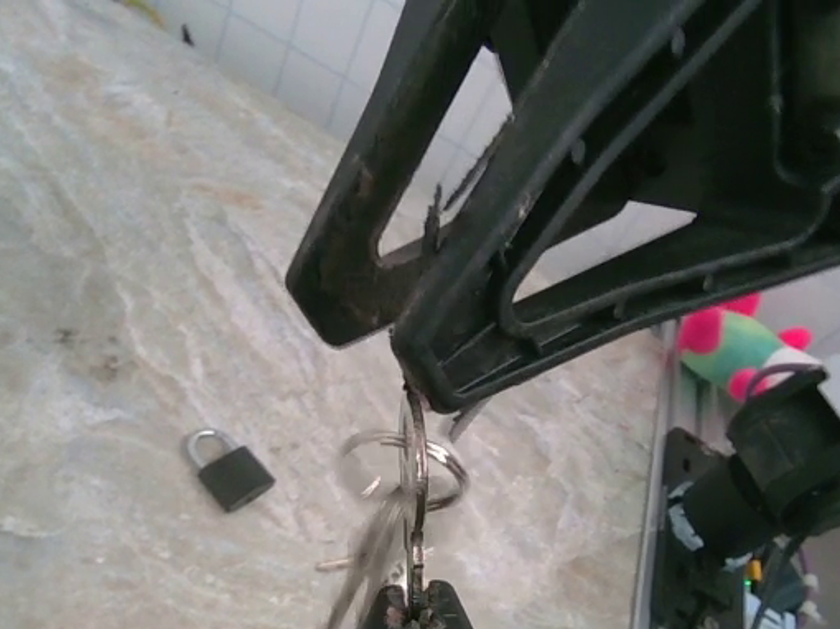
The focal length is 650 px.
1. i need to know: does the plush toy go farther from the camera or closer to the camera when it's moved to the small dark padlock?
closer
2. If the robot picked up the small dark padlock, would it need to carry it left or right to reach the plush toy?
right
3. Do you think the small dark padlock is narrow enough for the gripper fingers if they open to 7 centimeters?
yes
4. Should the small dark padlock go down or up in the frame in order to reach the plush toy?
up
